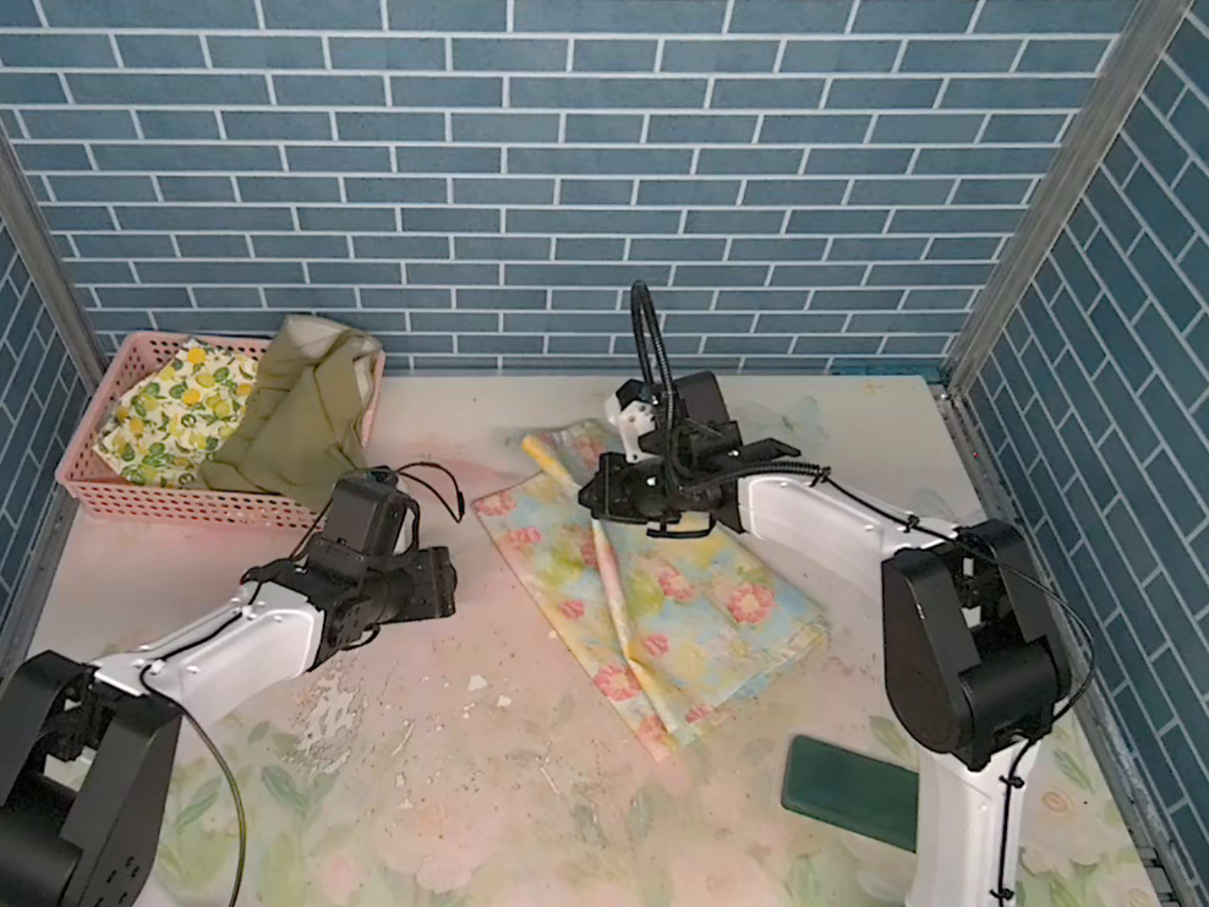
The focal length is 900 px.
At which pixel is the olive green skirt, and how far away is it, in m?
(302, 429), 1.075 m
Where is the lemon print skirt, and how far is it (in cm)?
(153, 415), 114.7 cm
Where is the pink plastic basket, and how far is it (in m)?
(233, 429), 1.147 m
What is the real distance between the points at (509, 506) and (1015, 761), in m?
0.62
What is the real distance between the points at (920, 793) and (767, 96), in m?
0.71
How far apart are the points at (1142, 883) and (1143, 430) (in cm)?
43.6
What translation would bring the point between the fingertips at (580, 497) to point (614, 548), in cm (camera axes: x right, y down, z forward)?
3.9, 5.8, 0.6
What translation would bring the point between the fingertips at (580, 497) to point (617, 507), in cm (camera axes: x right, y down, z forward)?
2.7, 0.5, -10.2
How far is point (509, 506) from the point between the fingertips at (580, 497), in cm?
12.8
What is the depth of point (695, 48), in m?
0.93
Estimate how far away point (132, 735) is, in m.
0.46
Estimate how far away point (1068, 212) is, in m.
1.05
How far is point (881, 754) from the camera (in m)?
0.90
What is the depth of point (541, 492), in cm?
110.5
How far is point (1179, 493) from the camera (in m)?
0.88
